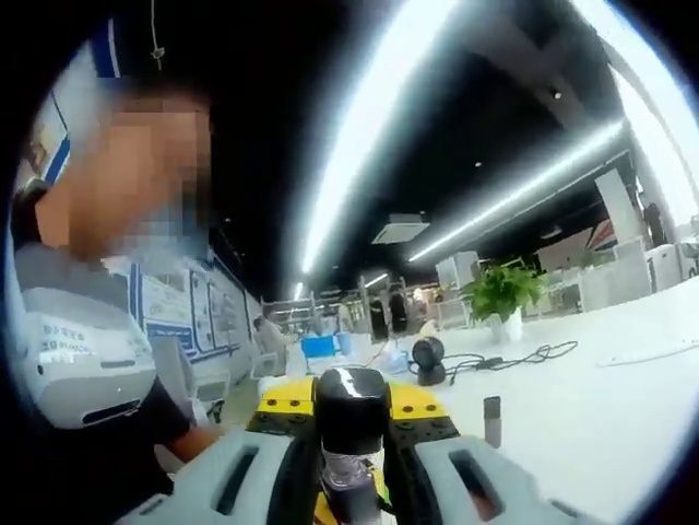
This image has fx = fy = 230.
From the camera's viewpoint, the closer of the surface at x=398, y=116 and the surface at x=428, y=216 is the surface at x=398, y=116.
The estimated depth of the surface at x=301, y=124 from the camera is 1.87 m.
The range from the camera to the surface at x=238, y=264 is 4.67 m.
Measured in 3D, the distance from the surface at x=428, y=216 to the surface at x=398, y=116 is 2.40 m.
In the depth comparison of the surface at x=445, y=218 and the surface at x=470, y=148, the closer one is the surface at x=470, y=148.
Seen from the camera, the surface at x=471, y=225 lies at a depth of 4.31 m.
